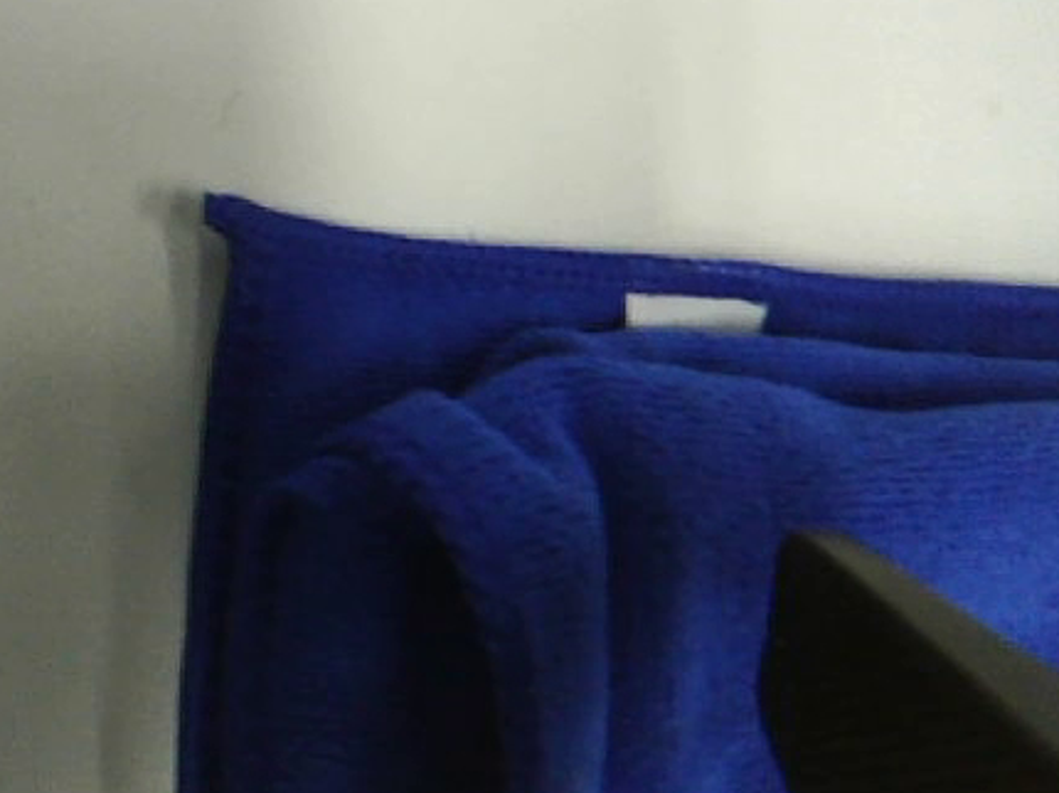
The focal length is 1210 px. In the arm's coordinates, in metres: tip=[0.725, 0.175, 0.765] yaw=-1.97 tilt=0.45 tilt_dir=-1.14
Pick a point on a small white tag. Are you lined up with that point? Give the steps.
Small white tag: pixel (693, 311)
Going straight down, the gripper lands at: (314, 581)
Error right in the picture ≈ 0.065 m
Error up in the picture ≈ 0.029 m
Picture right, in the arm's axes = (cos(yaw), sin(yaw)) = (cos(-1.97), sin(-1.97)) = (-0.389, -0.921)
Picture up, in the arm's axes = (-sin(yaw), cos(yaw)) = (0.921, -0.389)
Move = error right × picture right + error up × picture up = 0.065 × (-0.389, -0.921) + 0.029 × (0.921, -0.389) = (0.001, -0.071) m
Target = tip + move = (0.725, 0.175) + (0.001, -0.071) = (0.726, 0.104) m
Distance to move = √(0.001² + (-0.071)²) = 0.071 m
Lined up (within 0.02 m)? 0.071 ≥ 0.02, so no
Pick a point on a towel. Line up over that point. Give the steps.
Towel: pixel (565, 582)
Going straight down, the gripper lands at: (314, 581)
Error right in the picture ≈ 0.023 m
Error up in the picture ≈ 0.003 m
Picture right, in the arm's axes = (cos(yaw), sin(yaw)) = (cos(-1.97), sin(-1.97)) = (-0.389, -0.921)
Picture up, in the arm's axes = (-sin(yaw), cos(yaw)) = (0.921, -0.389)
Move = error right × picture right + error up × picture up = 0.023 × (-0.389, -0.921) + 0.003 × (0.921, -0.389) = (-0.006, -0.022) m
Target = tip + move = (0.725, 0.175) + (-0.006, -0.022) = (0.719, 0.153) m
Distance to move = √((-0.006)² + (-0.022)²) = 0.023 m
Lined up before moving (within 0.02 m)? 0.023 ≥ 0.02, so no
